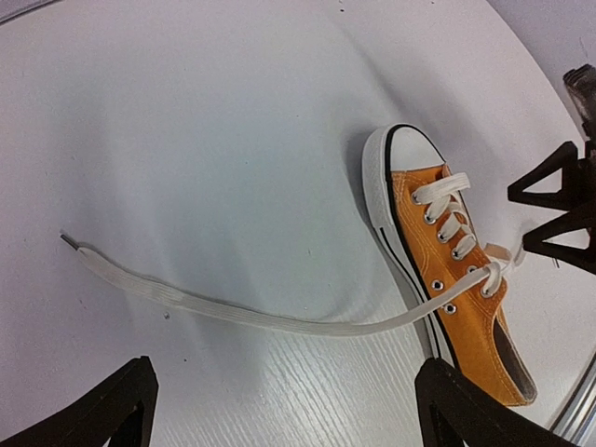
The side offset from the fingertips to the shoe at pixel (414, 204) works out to 88 millimetres to the right.
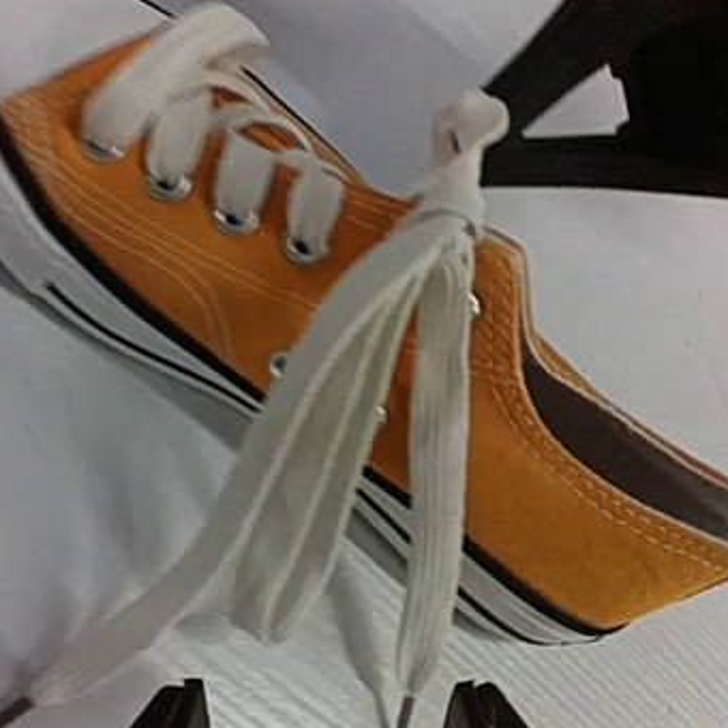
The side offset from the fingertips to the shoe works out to 42 millimetres to the left.
